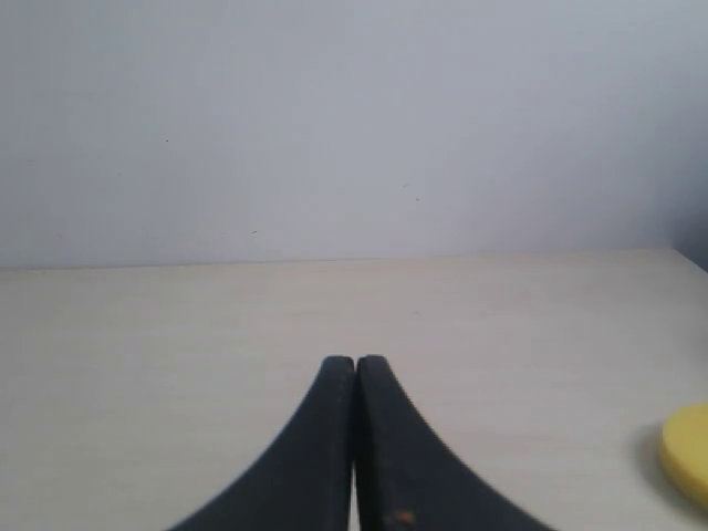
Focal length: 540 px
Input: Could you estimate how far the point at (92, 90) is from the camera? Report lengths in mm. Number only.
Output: 631
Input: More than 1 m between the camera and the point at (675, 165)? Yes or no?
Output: No
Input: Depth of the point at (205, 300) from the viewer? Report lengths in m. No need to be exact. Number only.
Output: 0.63
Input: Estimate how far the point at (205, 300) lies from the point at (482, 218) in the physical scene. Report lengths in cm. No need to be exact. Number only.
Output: 36
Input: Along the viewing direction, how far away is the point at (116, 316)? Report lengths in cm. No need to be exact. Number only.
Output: 60
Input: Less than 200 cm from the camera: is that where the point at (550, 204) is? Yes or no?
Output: Yes
